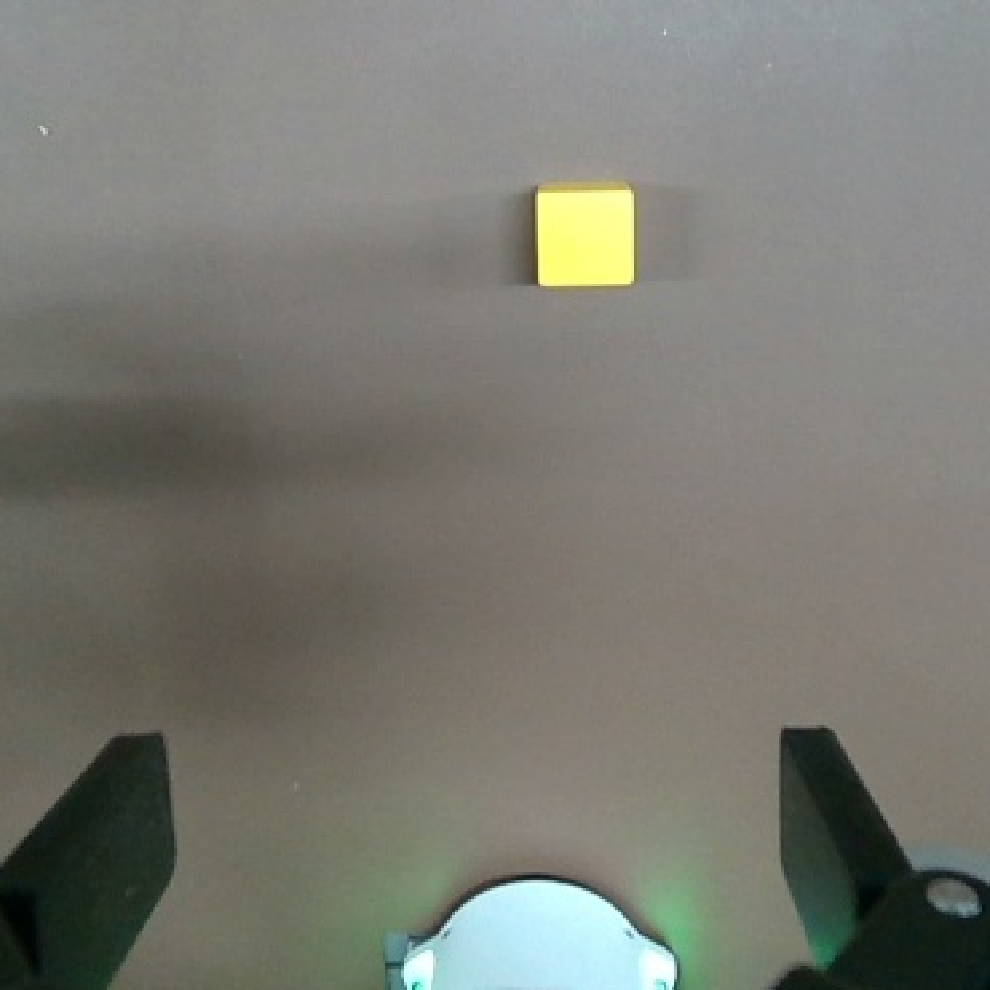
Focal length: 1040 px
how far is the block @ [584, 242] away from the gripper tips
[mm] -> 397
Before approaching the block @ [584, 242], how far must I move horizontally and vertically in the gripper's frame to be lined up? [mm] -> right by 35, up by 82
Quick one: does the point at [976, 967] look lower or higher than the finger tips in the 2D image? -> lower
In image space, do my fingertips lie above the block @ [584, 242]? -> no
